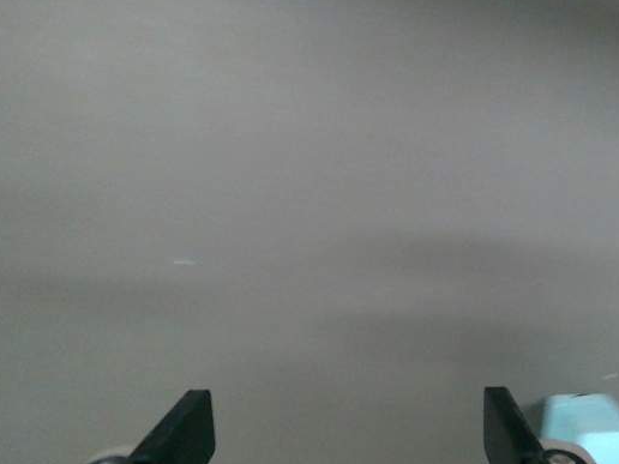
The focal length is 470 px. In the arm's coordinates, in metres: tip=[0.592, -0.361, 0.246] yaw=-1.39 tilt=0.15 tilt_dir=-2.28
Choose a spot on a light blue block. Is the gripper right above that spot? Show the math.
Light blue block: at (593, 422)
Going straight down, the gripper lands at: (339, 256)
Gap right in the picture ≈ 0.228 m
Gap up in the picture ≈ -0.163 m
Picture right, in the arm's axes = (cos(yaw), sin(yaw)) = (cos(-1.39), sin(-1.39)) = (0.180, -0.984)
Picture up, in the arm's axes = (-sin(yaw), cos(yaw)) = (0.984, 0.180)
Move = gap right × picture right + gap up × picture up = 0.228 × (0.180, -0.984) + (-0.163) × (0.984, 0.180) = (-0.119, -0.254) m
Target = tip + move = (0.592, -0.361) + (-0.119, -0.254) = (0.473, -0.615) m
Length of the move = √((-0.119)² + (-0.254)²) = 0.280 m
Lined up (within 0.02 m)? 0.280 ≥ 0.02, so no
